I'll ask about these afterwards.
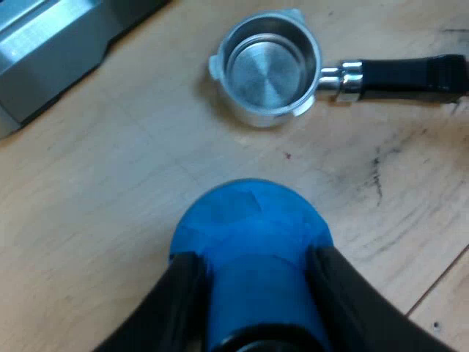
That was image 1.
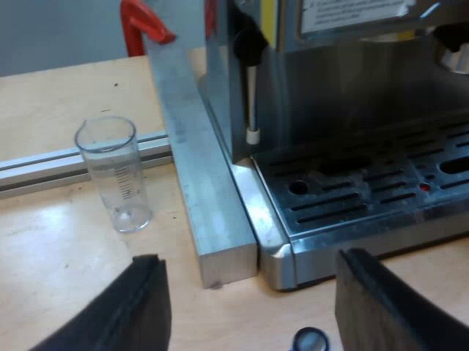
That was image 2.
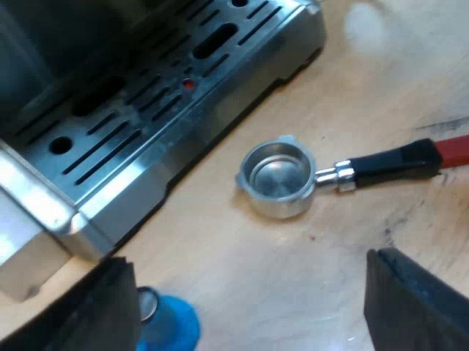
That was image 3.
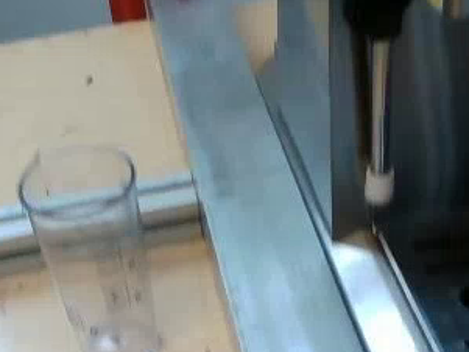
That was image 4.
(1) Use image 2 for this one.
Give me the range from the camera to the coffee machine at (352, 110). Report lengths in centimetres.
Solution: 45.2 cm
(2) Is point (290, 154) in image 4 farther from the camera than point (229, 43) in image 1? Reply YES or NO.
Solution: YES
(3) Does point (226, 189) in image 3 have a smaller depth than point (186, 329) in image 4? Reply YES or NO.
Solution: YES
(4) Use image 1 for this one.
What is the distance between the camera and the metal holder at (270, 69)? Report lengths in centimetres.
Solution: 26.9 cm
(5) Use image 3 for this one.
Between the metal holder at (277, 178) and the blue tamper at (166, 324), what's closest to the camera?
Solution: the blue tamper
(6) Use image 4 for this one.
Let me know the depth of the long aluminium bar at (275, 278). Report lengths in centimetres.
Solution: 44.1 cm
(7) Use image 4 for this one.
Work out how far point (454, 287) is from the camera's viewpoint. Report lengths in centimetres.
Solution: 41.8 cm
